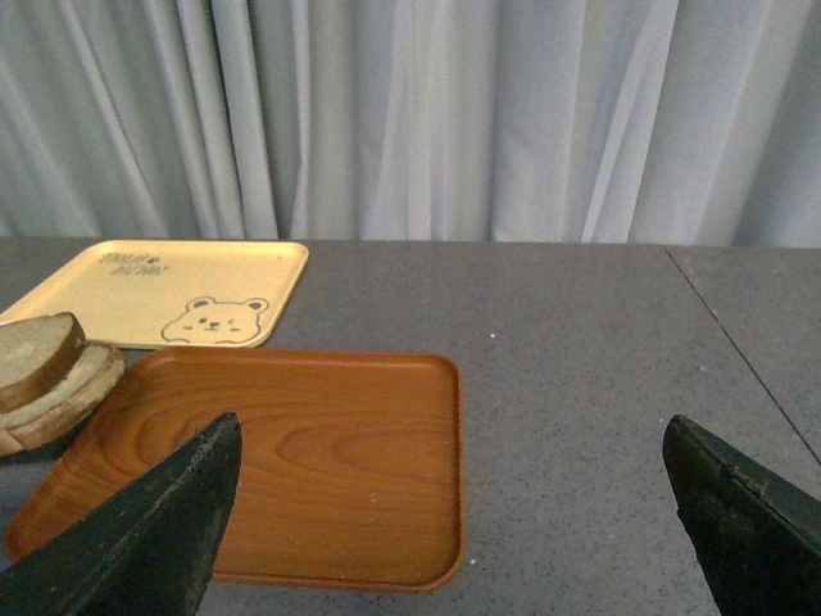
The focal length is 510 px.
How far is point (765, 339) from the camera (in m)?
0.521
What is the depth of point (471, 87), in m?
0.615
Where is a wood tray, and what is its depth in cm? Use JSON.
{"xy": [352, 488], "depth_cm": 37.5}
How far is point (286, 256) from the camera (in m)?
0.687
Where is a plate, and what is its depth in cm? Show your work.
Position in the image: (137, 294)
Edge pixels: (27, 294), (289, 294)
Size in the image = 289 - 27 = 262 px
Real size ~ 31.7 cm
Depth = focal length * real size / size in the image = 510 * 31.7 / 262 = 61.7 cm
